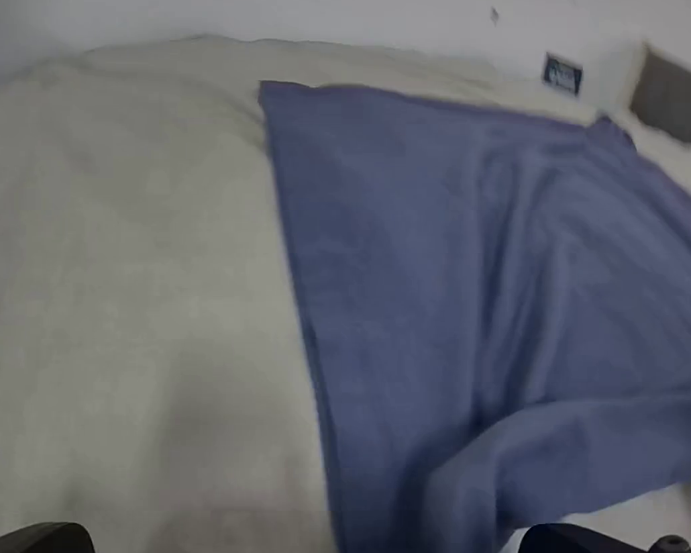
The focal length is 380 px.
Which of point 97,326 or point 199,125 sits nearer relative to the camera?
point 97,326

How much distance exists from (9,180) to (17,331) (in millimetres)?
147

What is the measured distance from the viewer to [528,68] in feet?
3.527

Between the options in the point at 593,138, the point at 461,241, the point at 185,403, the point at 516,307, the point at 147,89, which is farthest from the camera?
the point at 593,138

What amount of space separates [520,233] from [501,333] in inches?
3.42

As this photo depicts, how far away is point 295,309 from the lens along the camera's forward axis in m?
0.150

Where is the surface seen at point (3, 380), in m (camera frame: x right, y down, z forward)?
(-0.128, 0.034, 0.100)

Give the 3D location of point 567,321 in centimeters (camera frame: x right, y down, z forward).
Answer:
(11.7, 1.9, 18.1)

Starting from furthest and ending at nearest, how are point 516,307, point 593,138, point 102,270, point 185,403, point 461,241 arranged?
point 593,138 → point 461,241 → point 516,307 → point 102,270 → point 185,403

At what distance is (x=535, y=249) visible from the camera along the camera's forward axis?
21.8cm

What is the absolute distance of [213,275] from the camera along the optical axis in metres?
0.154

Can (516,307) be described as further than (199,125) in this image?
No

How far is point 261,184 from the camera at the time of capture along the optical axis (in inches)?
8.08

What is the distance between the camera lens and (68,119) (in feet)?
0.849

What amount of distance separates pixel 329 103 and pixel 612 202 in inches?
11.10

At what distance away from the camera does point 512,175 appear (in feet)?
0.933

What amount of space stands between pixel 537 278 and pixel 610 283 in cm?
7.0

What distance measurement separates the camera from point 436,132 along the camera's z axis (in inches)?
12.21

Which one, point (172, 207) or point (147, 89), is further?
point (147, 89)

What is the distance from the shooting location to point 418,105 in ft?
1.169

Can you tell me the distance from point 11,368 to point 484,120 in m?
0.428

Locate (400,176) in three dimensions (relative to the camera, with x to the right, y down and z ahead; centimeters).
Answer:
(3.5, -6.3, 23.8)

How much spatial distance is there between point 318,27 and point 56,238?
103.0cm
